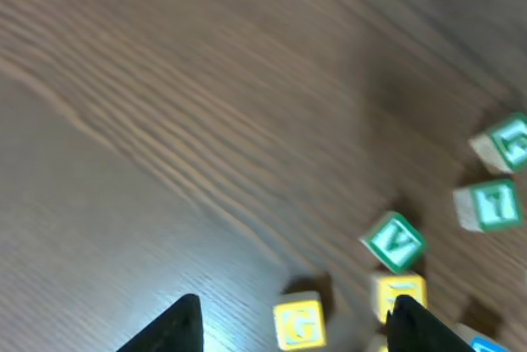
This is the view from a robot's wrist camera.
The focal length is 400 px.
Q1. After a horizontal mirror of the image, is the yellow cube at column 298, row 318 found to the right or left of the yellow-topped end cube at column 391, row 285?
A1. Right.

Q2. Suppose this picture is shown in an ordinary, unmirrored preview. Does the yellow-topped end cube at column 391, row 285 appear on the right or left side of the green cube at column 488, row 210?
A2. Left.

Q3. Which way would a fan aimed from the green-topped cube at column 393, row 240 at the green cube at column 488, row 210 push the air, right or left as seen by the camera?
A3. Right.

Q4. Looking at the front of a transparency of this image, is the green-topped cube at column 393, row 240 on the left or right of the yellow cube at column 298, row 318?
A4. Right.

Q5. In a coordinate system for this image where y increases upward, would the yellow-topped end cube at column 391, row 285 get a higher y value than the green cube at column 488, row 210?
A5. No.

